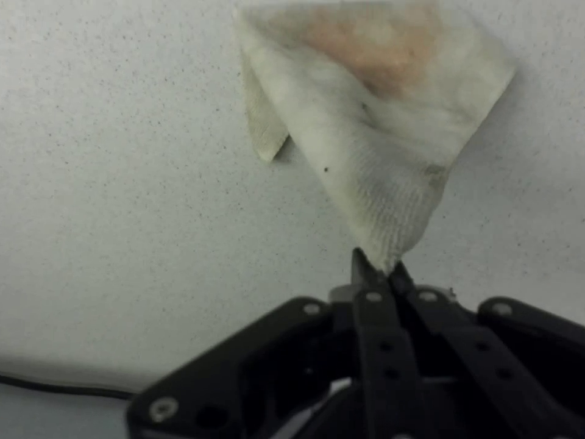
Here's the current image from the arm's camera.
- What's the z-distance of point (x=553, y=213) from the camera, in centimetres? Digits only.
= 40.4
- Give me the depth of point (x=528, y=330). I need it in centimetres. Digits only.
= 11.1
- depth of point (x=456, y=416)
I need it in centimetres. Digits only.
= 8.6
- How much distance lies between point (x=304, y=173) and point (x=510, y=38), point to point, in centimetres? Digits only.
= 19.5
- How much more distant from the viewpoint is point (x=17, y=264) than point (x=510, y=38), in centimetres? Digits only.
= 15.6
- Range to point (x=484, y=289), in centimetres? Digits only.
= 44.7
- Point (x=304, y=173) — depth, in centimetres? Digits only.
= 41.5
